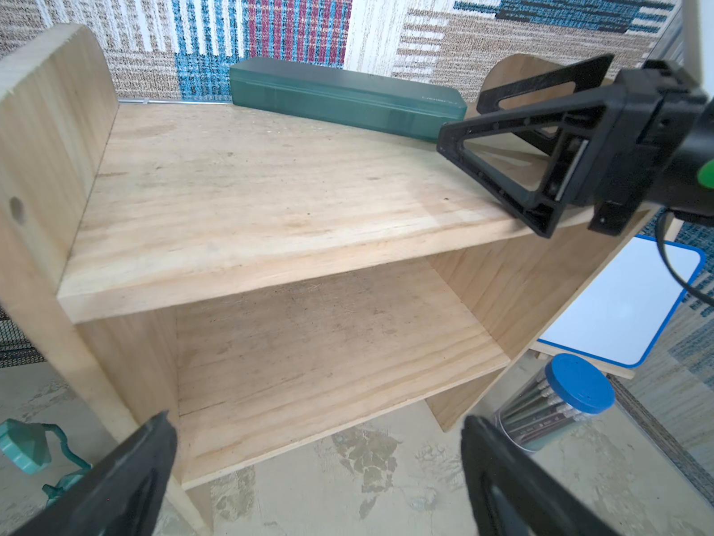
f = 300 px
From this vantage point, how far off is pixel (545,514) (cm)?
6.9 cm

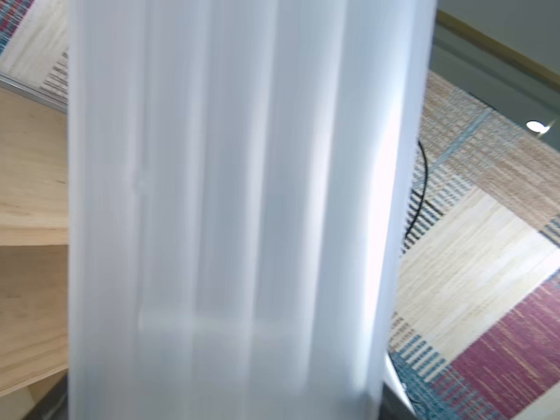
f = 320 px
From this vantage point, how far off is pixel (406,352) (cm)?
79.0 cm

